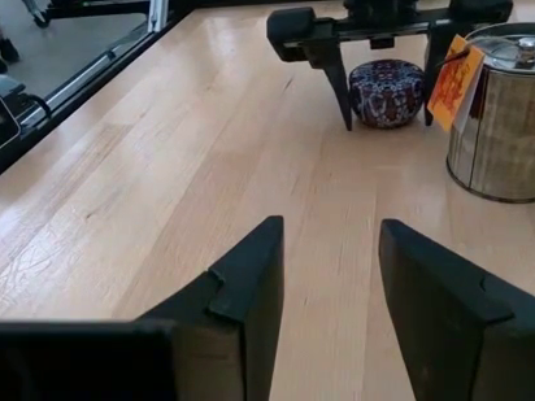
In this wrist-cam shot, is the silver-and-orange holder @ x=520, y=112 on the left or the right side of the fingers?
Right!
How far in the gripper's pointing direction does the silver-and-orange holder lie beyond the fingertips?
The silver-and-orange holder is 13.5 centimetres ahead.
